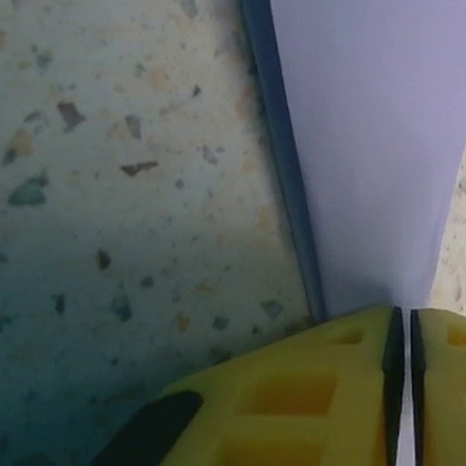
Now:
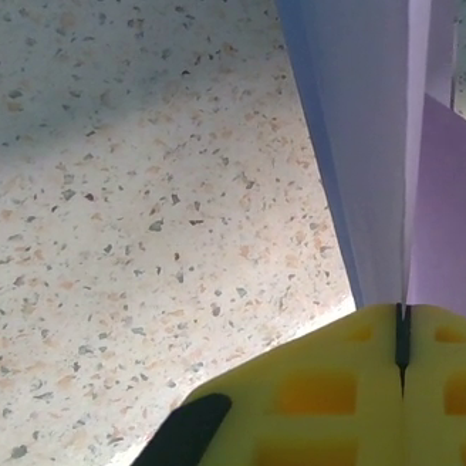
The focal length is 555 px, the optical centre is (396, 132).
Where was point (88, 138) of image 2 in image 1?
out of view
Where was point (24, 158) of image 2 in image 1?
out of view
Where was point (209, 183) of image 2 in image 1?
[157, 68]
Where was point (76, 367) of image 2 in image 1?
out of view
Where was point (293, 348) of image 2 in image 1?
on the gripper
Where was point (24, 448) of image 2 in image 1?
out of view
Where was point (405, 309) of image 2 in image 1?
on the gripper
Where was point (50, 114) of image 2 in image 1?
out of view
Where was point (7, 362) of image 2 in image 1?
out of view
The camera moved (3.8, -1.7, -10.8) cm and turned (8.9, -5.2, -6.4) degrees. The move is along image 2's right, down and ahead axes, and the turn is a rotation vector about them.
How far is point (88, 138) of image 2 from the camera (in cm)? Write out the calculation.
In image 1: out of view, so can't triangulate
Estimated depth ≈ 16.4 cm
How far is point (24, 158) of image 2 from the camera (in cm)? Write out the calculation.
In image 1: out of view, so can't triangulate
Estimated depth ≈ 15.6 cm
